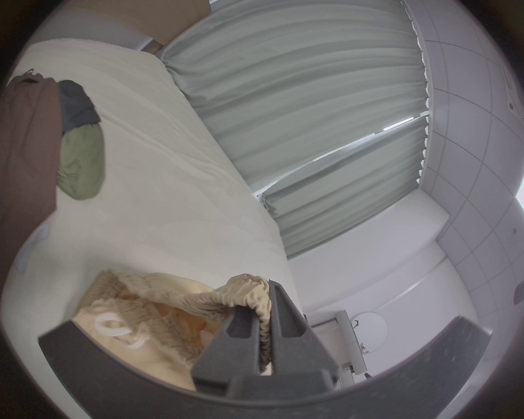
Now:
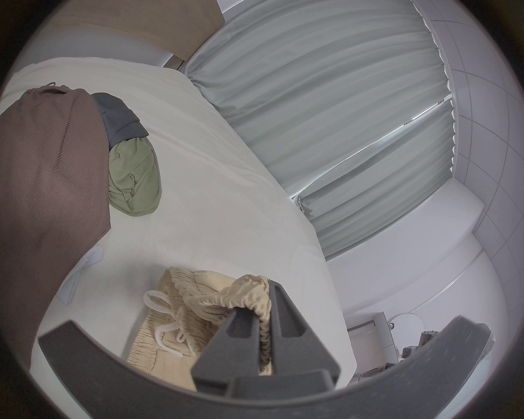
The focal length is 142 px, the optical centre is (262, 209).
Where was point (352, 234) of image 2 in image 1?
[315, 234]
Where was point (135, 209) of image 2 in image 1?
[77, 192]
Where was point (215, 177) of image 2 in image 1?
[166, 167]
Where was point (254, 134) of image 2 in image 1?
[222, 127]
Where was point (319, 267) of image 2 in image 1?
[280, 265]
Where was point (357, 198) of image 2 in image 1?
[321, 199]
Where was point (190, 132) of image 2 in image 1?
[149, 120]
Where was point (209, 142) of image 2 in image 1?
[169, 131]
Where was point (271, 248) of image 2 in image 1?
[221, 242]
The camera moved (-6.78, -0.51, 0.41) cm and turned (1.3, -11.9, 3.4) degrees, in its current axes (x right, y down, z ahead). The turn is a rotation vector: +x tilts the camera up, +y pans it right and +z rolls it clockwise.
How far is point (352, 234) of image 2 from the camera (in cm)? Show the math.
Same point in image 1: (315, 234)
Lens distortion: too large to triangulate
Depth ≈ 171.5 cm
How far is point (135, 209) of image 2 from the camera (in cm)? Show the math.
Same point in image 1: (77, 192)
Lens distortion: too large to triangulate
Depth ≈ 16.3 cm
